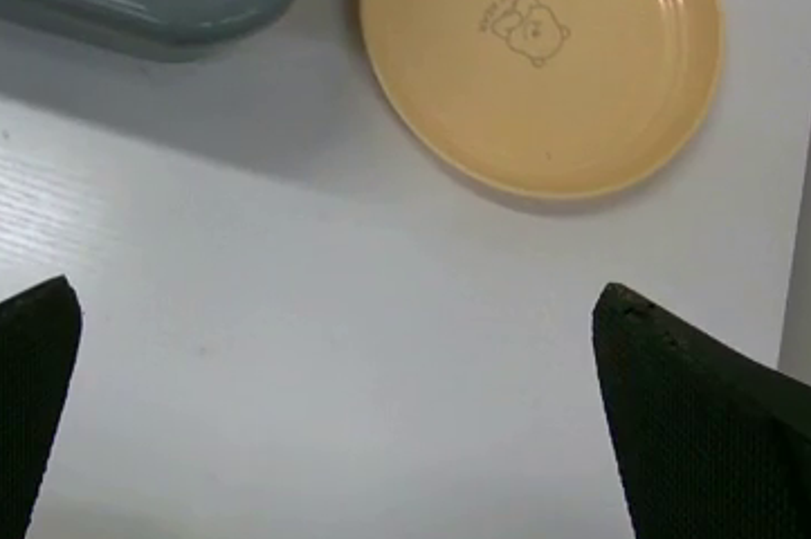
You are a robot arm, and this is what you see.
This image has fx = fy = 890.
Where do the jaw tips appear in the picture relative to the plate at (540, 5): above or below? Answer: The jaw tips appear below the plate at (540, 5) in the picture.
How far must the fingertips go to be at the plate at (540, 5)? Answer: I'd put it at 36.3 cm.
